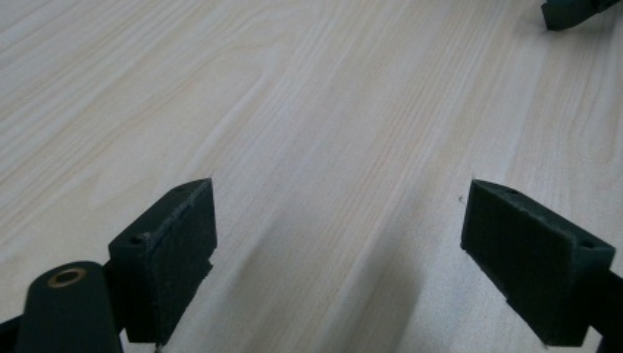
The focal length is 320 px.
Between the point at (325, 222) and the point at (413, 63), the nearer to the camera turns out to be the point at (325, 222).
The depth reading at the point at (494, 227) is three inches.
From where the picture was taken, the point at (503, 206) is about three inches away.
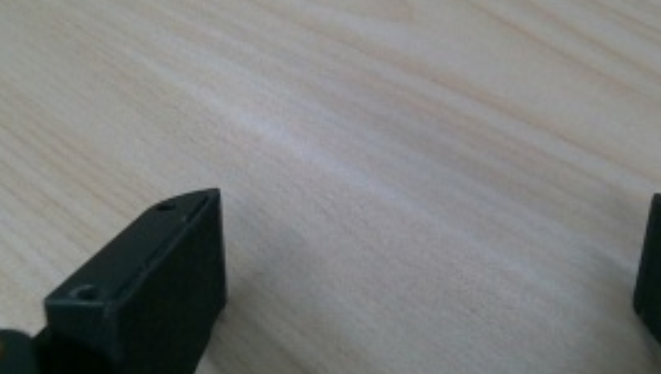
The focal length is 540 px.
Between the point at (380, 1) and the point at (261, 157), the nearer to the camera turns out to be the point at (261, 157).
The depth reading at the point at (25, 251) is five inches.
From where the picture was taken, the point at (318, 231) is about four inches away.
